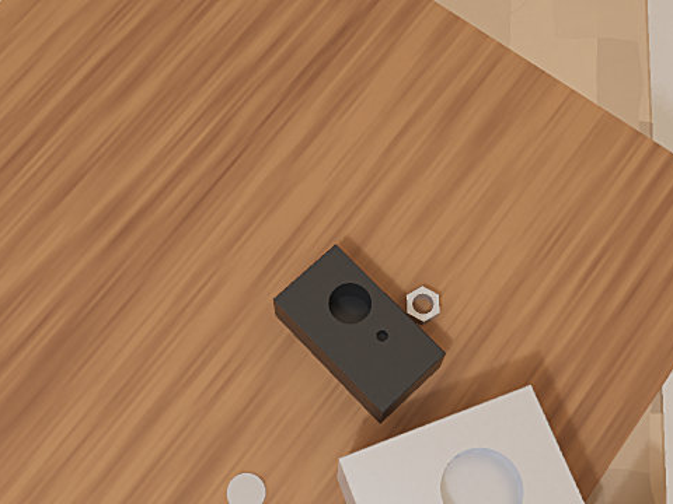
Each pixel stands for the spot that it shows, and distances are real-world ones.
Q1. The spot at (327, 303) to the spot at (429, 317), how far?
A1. 2.2 inches.

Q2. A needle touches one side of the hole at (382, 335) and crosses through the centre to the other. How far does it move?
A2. 0.2 inches.

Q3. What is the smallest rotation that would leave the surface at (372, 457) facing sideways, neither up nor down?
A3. 90 deg.

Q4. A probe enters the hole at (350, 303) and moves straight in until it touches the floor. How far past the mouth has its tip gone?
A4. 0.8 inches.

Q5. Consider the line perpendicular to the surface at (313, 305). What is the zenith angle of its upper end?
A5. 0 deg.

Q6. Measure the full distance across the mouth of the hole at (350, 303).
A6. 0.8 inches.

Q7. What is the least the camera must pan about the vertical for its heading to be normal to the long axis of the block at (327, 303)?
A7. 47 deg.

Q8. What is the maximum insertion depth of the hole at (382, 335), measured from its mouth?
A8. 0.3 inches.

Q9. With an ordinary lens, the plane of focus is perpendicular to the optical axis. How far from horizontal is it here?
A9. 20 deg.

